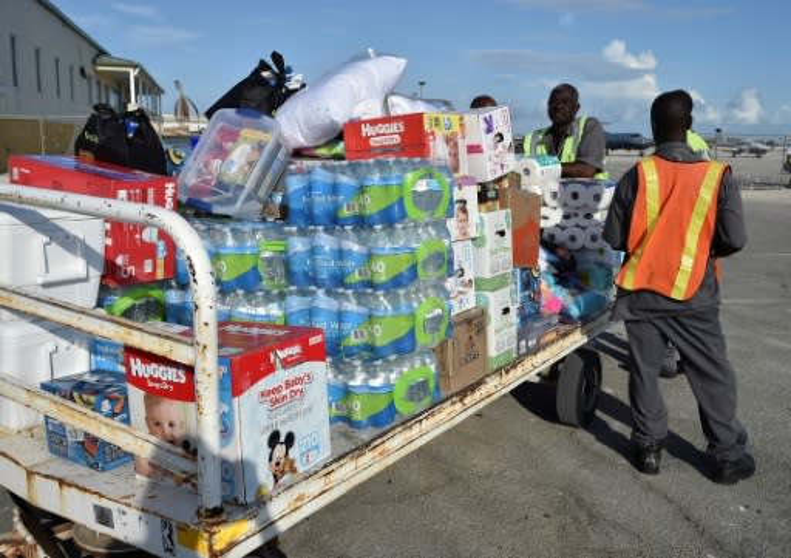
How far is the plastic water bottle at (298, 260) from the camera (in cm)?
371.7
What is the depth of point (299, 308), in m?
3.71
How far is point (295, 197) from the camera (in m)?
3.81
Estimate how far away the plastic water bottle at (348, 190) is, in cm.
364.5
